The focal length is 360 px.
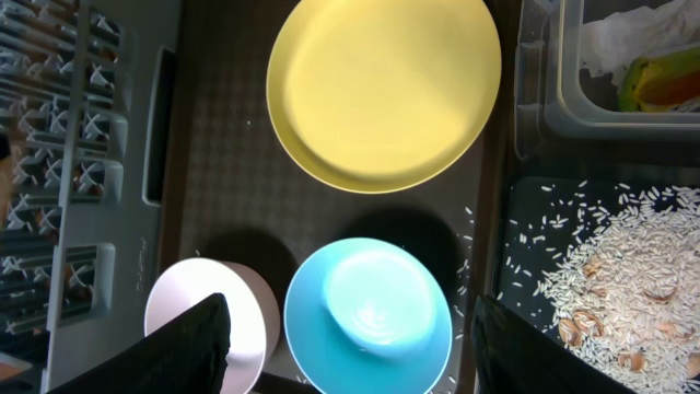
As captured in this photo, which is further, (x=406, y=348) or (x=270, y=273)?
(x=270, y=273)

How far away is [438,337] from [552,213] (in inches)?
4.72

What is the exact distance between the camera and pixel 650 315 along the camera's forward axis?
0.225 m

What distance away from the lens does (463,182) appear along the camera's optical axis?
270mm

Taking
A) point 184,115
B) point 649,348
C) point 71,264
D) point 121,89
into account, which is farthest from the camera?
point 184,115

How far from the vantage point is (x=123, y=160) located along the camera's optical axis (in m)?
0.305

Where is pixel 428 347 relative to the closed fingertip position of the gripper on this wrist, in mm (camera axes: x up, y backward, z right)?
(-77, -166, 60)

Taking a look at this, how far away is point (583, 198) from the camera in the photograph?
24.5cm

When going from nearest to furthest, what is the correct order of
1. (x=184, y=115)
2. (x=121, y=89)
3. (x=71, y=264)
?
(x=71, y=264)
(x=121, y=89)
(x=184, y=115)

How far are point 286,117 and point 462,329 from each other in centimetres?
22.3

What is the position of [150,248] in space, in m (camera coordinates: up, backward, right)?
(-0.051, -0.337, -0.187)

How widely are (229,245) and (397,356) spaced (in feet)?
0.584

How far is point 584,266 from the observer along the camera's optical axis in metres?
0.241

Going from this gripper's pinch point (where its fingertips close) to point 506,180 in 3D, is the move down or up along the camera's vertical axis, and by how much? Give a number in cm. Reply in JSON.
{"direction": "up", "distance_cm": 4.6}

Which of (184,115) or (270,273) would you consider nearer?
(270,273)

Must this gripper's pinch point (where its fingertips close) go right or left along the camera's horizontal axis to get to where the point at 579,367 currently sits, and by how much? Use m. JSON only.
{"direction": "right", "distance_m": 0.041}

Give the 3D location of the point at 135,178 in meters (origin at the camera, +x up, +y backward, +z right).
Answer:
(0.015, -0.316, -0.190)

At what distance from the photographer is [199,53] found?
1.132 ft

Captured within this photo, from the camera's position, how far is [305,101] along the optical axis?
0.308 meters

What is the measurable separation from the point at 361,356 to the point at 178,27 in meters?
0.344

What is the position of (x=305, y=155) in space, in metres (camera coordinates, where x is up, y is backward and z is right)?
(0.033, -0.301, -0.035)

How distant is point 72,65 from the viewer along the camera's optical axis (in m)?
0.277

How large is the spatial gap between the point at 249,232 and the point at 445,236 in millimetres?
173

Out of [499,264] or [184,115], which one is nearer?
[499,264]

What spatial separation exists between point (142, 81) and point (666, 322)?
0.436 metres

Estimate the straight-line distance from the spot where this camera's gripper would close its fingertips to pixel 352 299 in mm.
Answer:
202

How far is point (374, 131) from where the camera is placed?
0.951ft
